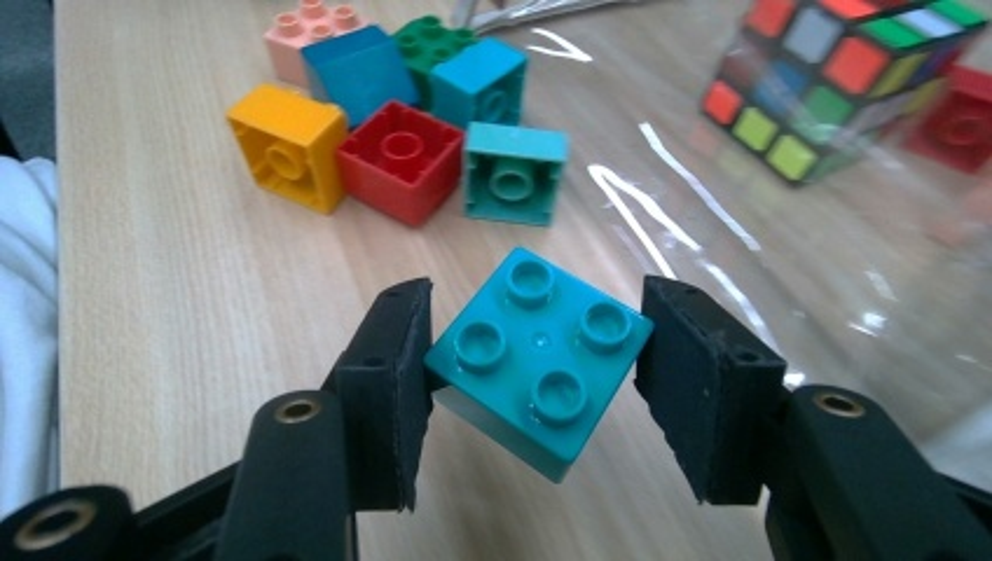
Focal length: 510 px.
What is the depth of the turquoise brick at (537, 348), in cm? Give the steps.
Physical size ≈ 3.1 cm
Edge pixels: (486, 430), (579, 282)
Size in the image = sqrt((579 - 486)^2 + (430 - 282)^2) = 175 px
Depth = focal length * physical size / size in the image = 510 * 3.1 / 175 = 9.0 cm
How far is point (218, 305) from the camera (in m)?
0.156
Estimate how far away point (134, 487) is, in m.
0.126
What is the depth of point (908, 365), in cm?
16.0
